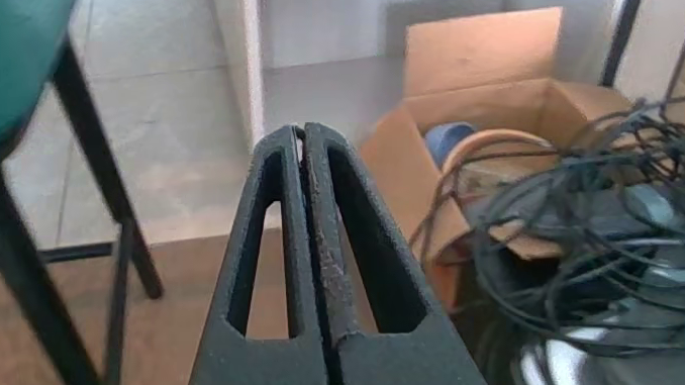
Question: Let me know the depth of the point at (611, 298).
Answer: 665 mm

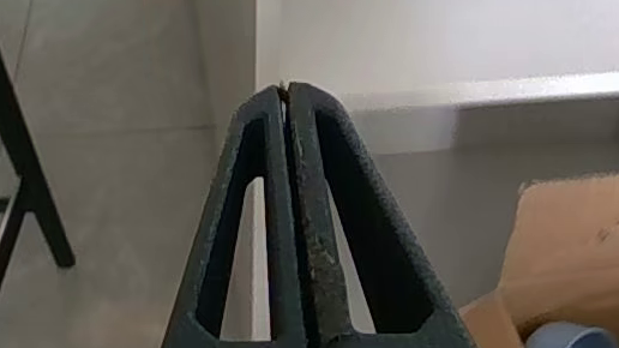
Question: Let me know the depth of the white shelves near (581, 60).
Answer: 667 mm

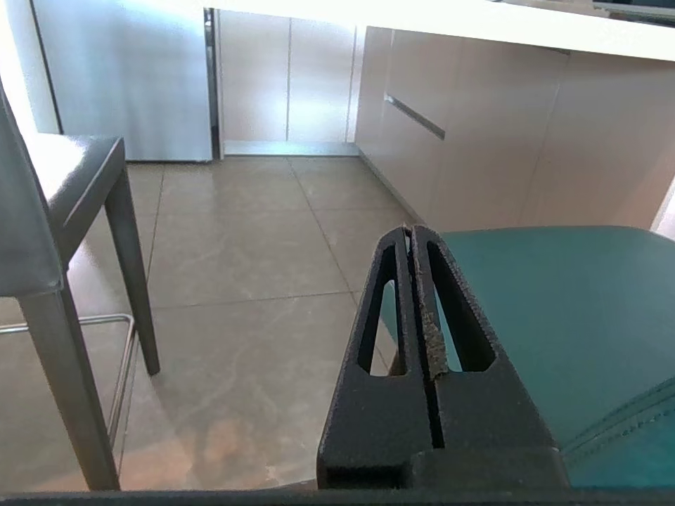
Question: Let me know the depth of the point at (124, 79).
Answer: 2059 mm

